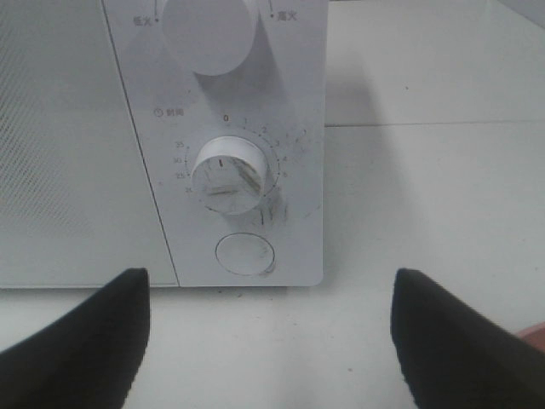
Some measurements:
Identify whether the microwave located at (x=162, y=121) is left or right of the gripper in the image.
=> left
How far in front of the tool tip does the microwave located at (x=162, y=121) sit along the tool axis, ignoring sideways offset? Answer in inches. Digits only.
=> 4.2
